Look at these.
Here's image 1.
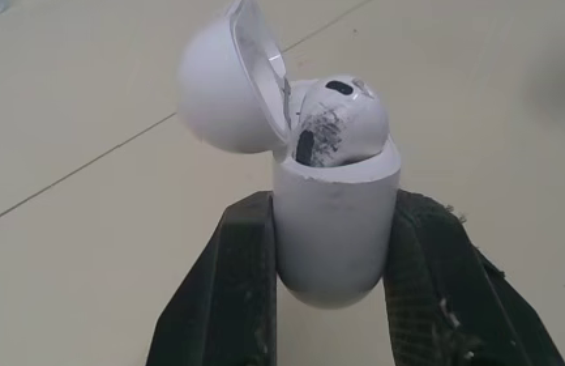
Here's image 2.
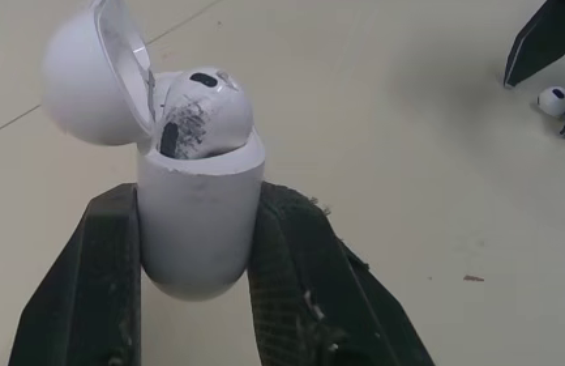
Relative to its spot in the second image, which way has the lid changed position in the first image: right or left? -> right
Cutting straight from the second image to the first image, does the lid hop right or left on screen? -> right
